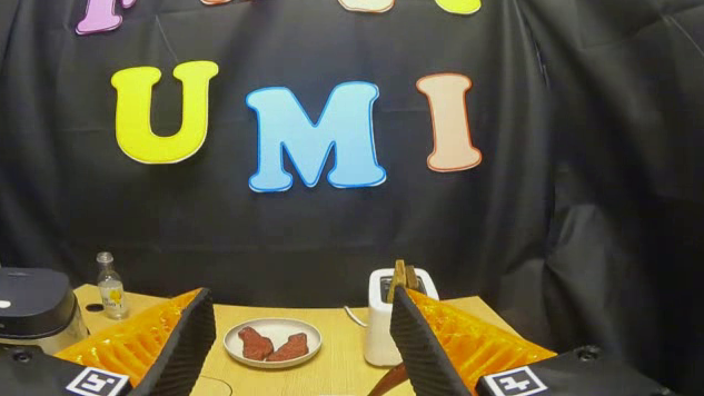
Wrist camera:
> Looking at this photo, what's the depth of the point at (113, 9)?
It's 76.2 cm away.
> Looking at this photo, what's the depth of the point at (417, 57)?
It's 92.9 cm away.
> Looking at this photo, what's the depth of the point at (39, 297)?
It's 37.6 cm away.
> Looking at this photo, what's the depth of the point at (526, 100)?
It's 93.5 cm away.
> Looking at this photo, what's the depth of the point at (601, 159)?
It's 77.6 cm away.
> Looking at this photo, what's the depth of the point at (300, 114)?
It's 90.8 cm away.
